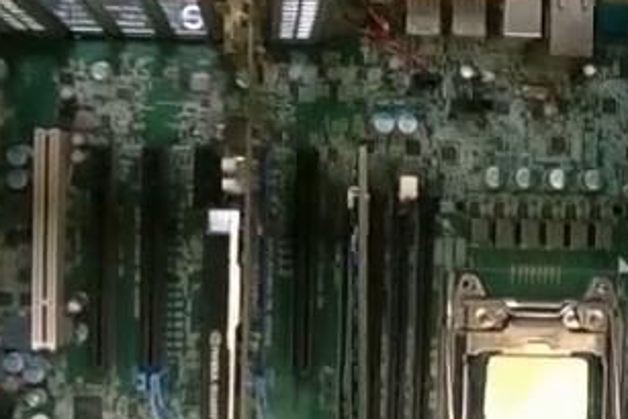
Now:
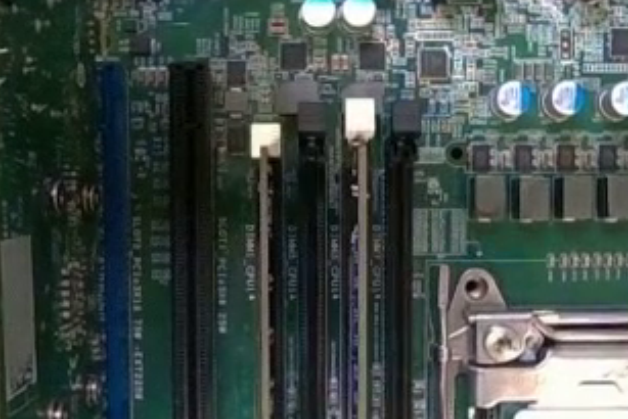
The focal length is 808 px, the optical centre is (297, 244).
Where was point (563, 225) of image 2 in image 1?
[520, 250]
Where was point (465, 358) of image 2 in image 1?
[461, 326]
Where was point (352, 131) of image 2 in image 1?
[404, 195]
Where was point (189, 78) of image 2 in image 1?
[311, 159]
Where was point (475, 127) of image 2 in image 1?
[471, 191]
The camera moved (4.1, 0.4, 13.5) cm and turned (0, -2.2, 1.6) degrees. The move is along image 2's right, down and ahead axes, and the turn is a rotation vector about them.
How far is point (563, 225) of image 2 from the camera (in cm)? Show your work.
Match in image 1: (520, 250)
Lens distortion: small
Corrected for the turn = (520, 250) rotated by (0, 2.2, -1.6) degrees = (554, 243)
Parallax in y = 243 - 225 = 18 px
Pixels from centre = 243 - 244 = -1 px
Depth = (focal length · move down - pixels from centre · move ahead) / parallax = (808 · 0.4 - (-1) · 13.5) / 18 = (323.2 - (-13.5)) / 18 = 336.7 / 18 = 18.7 cm
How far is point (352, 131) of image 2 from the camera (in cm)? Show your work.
Match in image 1: (404, 195)
Lens distortion: small
Corrected for the turn = (404, 195) rotated by (0, 2.2, -1.6) degrees = (434, 191)
Parallax in x = 434 - 352 = 82 px
Pixels from centre = 434 - 297 = 137 px
Depth = (focal length · move right - pixels from centre · move ahead) / parallax = (808 · 4.1 - 137 · 13.5) / 82 = (3312.8 - 1849.5) / 82 = 1463.3 / 82 = 17.8 cm
